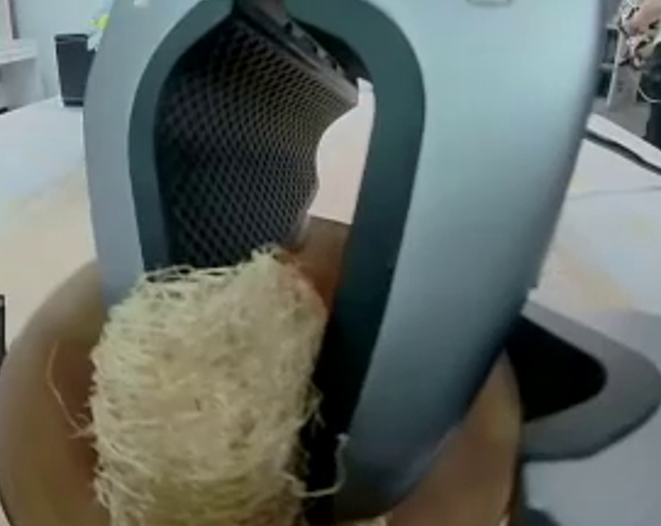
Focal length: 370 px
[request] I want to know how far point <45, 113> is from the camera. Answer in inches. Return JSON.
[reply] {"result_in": 13.9}
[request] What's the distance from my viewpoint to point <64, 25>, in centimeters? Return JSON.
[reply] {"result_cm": 220.2}
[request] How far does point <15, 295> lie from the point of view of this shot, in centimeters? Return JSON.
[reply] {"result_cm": 14.7}
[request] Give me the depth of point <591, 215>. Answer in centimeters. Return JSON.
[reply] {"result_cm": 25.7}
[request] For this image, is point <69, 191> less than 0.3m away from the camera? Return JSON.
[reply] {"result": true}
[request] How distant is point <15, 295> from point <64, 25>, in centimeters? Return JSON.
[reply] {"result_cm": 357.7}
